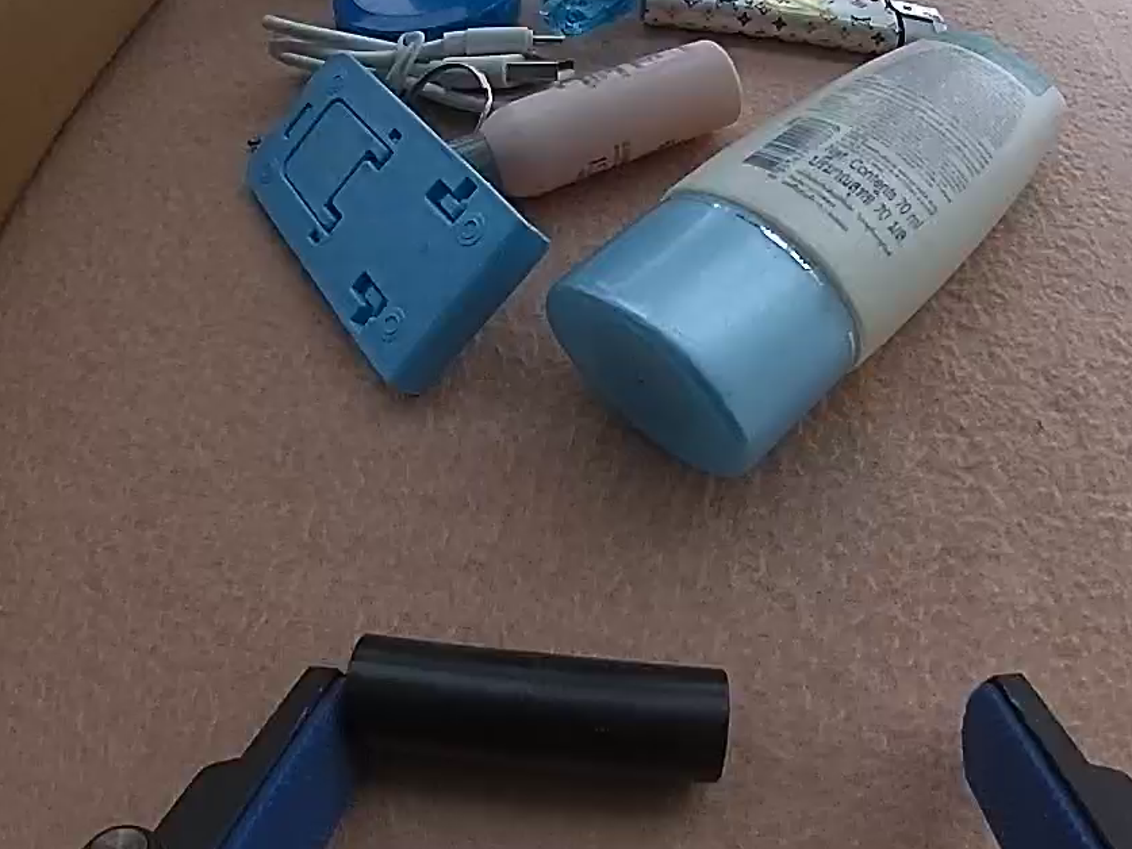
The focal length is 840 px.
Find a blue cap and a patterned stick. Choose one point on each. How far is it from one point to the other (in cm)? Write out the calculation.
Blue cap: at (703, 329), depth ≈ 11.7 cm
Patterned stick: at (787, 8), depth ≈ 19.0 cm
Offset across the image ≈ 9.9 cm
Depth offset = 19.0 - 11.7 = 7.3 cm
Distance = sqrt(offset across the image^2 + depth offset^2) = sqrt(9.9^2 + 7.3^2) = 12.3 cm
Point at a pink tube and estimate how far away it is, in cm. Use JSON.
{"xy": [609, 112], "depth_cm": 15.5}
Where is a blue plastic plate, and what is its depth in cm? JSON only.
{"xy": [388, 216], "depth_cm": 14.1}
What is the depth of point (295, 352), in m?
0.14
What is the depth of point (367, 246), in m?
0.14
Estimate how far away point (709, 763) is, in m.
0.10
